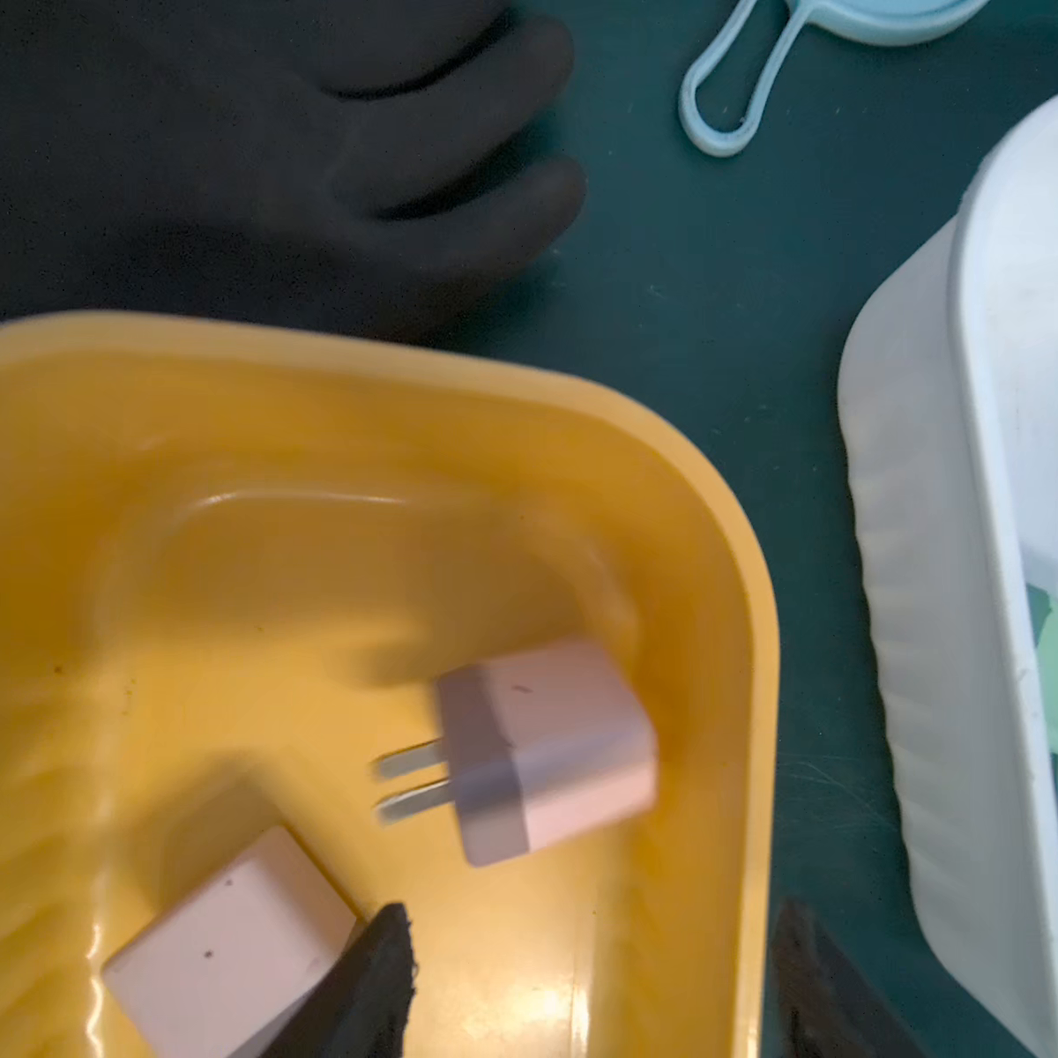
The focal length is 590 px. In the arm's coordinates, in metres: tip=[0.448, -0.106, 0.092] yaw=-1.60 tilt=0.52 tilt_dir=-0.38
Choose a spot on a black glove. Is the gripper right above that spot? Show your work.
Black glove: at (12, 156)
Spot straight below the gripper: (565, 824)
Error right in the image ≈ -0.112 m
Error up in the image ≈ 0.130 m
Image right, in the arm's axes = (cos(yaw), sin(yaw)) = (cos(-1.60), sin(-1.60)) = (-0.029, -1.000)
Image up, in the arm's axes = (-sin(yaw), cos(yaw)) = (1.000, -0.029)
Move = error right * image right + error up * image up = -0.112 * (-0.029, -1.000) + 0.130 * (1.000, -0.029) = (0.133, 0.108) m
New position = tip + move = (0.448, -0.106) + (0.133, 0.108) = (0.581, 0.002) m
Length of the move = sqrt(0.133^2 + 0.108^2) = 0.171 m
Lined up (within 0.02 m)? 0.171 >= 0.02, so no
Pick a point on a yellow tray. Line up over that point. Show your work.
Yellow tray: at (136, 560)
Spot straight below the gripper: (565, 824)
Error right in the image ≈ -0.101 m
Error up in the image ≈ 0.053 m
Image right, in the arm's axes = (cos(yaw), sin(yaw)) = (cos(-1.60), sin(-1.60)) = (-0.029, -1.000)
Image up, in the arm's axes = (-sin(yaw), cos(yaw)) = (1.000, -0.029)
Move = error right * image right + error up * image up = -0.101 * (-0.029, -1.000) + 0.053 * (1.000, -0.029) = (0.056, 0.099) m
New position = tip + move = (0.448, -0.106) + (0.056, 0.099) = (0.504, -0.007) m
Length of the move = sqrt(0.056^2 + 0.099^2) = 0.114 m
Lined up already (within 0.02 m)? 0.114 >= 0.02, so no
